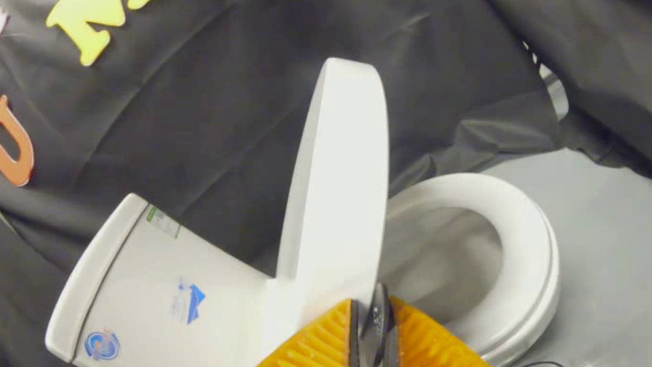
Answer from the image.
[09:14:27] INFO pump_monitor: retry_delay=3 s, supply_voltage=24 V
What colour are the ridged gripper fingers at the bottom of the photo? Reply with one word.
Orange
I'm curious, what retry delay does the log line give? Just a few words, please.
3 s
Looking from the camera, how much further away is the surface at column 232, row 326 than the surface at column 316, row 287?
11.7 in
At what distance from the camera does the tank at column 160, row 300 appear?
14.5 in
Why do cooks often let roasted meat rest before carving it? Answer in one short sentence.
Resting helps the meat keep more of its juices when it is cut.
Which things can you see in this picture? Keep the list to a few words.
Toilet, gripper fingers, dark sheet, stickers, foam letters
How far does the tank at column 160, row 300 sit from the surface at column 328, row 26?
33.9 in
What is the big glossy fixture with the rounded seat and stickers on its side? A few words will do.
A toilet
